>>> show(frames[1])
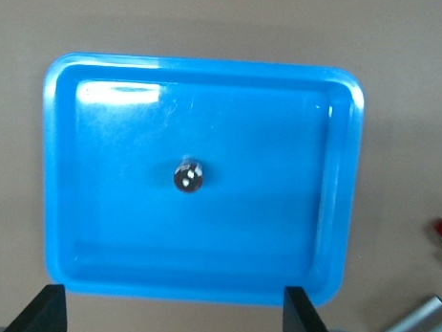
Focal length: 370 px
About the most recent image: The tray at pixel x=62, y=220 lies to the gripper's left.
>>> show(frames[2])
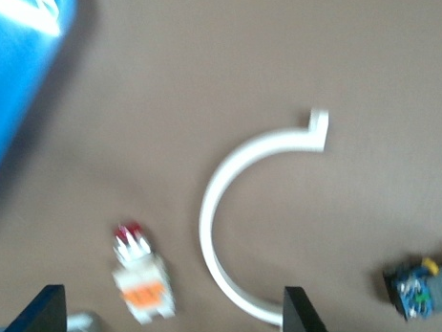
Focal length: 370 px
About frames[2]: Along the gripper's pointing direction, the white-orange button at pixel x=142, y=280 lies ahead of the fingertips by 137 millimetres.
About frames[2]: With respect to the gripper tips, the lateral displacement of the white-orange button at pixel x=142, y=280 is 35 millimetres to the left.
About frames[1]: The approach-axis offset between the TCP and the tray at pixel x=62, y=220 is 251 millimetres.
